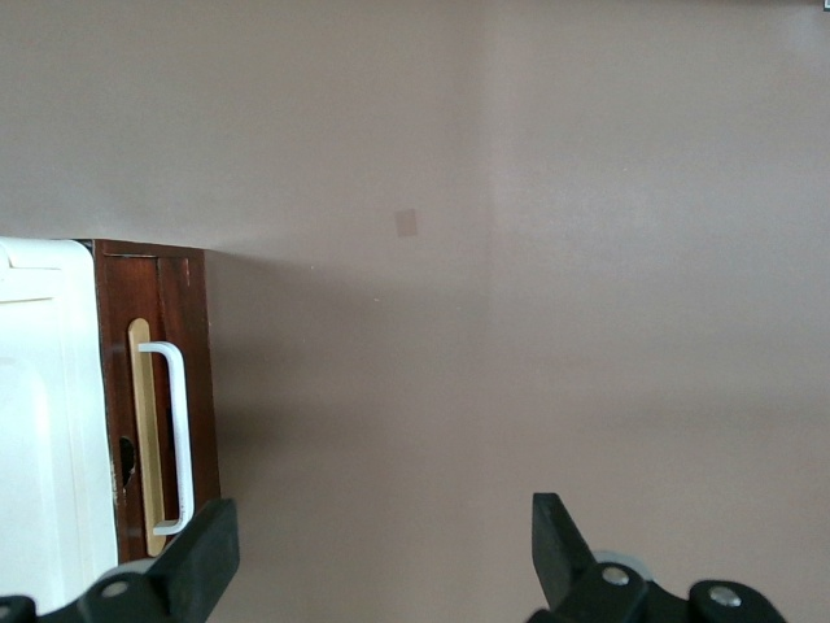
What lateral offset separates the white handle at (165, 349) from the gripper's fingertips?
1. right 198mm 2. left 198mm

2

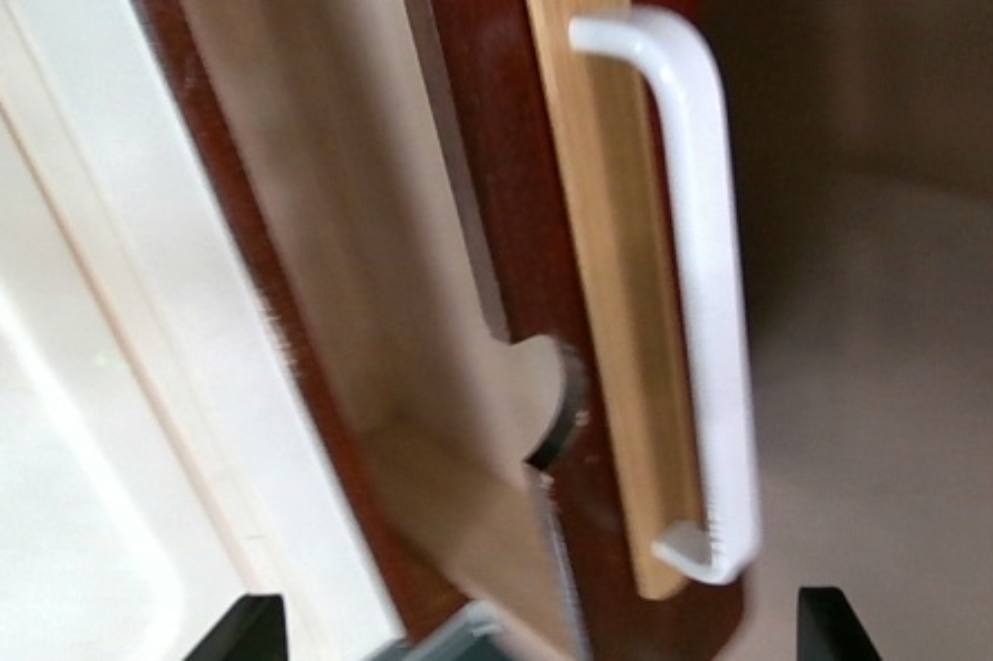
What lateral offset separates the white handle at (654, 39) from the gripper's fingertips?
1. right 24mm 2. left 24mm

1

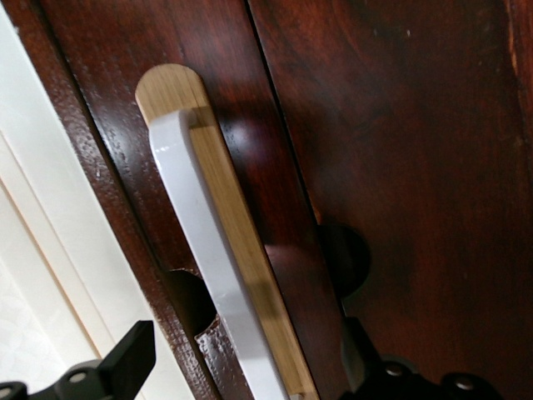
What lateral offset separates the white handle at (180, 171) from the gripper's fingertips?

left 20mm

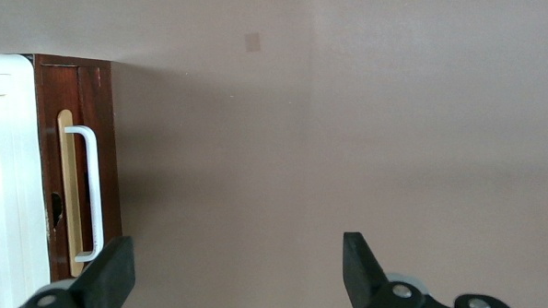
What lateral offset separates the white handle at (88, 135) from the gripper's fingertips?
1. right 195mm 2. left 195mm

2

